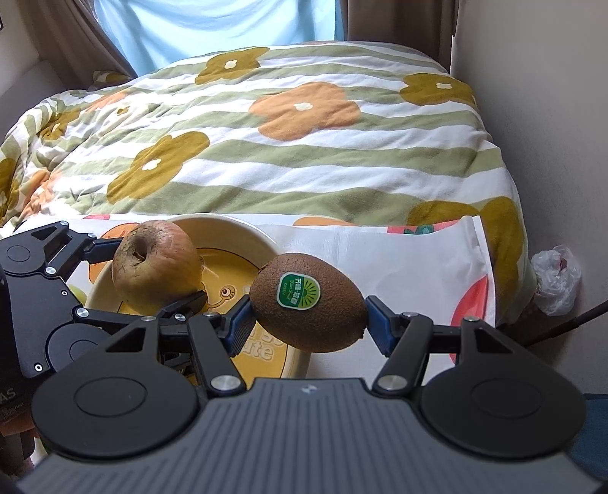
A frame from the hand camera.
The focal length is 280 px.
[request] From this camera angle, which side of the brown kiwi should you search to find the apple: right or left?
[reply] left
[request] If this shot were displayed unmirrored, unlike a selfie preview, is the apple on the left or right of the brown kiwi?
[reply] left
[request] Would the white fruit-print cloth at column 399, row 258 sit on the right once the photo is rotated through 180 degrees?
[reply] no
